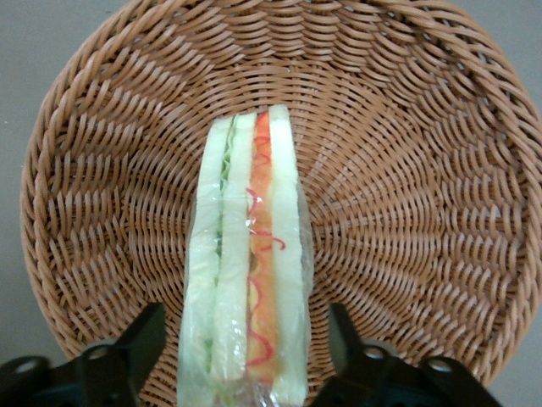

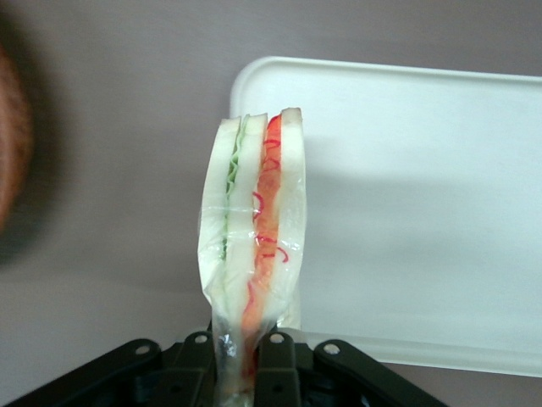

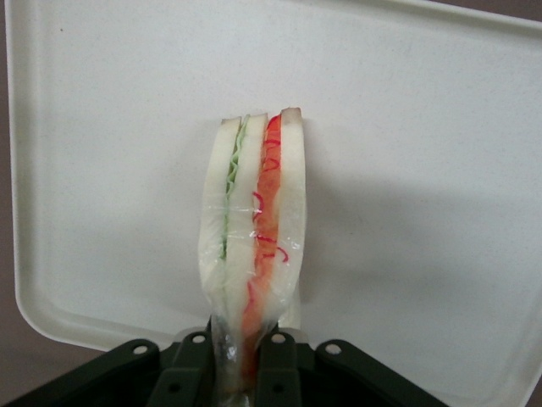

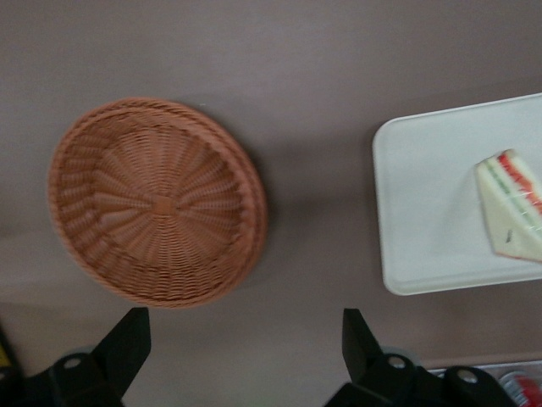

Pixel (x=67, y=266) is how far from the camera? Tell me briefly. About 20.9 inches from the camera.
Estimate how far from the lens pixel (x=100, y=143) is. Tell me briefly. 17.1 inches.
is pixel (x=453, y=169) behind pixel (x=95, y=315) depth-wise No
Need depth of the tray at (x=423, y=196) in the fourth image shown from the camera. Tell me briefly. Estimated at 18.0 inches.
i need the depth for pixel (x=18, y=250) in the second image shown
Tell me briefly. It's 12.4 inches away.
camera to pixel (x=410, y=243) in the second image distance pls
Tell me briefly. The depth is 11.6 inches.
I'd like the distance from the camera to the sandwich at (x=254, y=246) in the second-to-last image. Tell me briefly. That's 5.4 inches.
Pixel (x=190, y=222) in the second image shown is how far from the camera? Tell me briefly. About 11.8 inches from the camera.
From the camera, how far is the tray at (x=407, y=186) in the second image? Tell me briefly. That's 11.1 inches.
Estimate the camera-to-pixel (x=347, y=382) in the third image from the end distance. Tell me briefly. 3.8 inches.
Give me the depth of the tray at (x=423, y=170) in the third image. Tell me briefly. Somewhere near 8.1 inches.
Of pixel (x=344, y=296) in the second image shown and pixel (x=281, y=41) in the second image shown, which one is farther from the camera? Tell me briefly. Pixel (x=344, y=296) in the second image shown is further away.
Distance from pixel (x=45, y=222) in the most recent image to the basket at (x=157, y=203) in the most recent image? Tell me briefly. It comes to 7.6 inches.
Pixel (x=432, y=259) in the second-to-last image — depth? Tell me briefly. Pixel (x=432, y=259) in the second-to-last image sits about 8.7 inches away.
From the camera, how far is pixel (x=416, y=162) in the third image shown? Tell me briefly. The camera is 8.1 inches from pixel (x=416, y=162) in the third image shown.
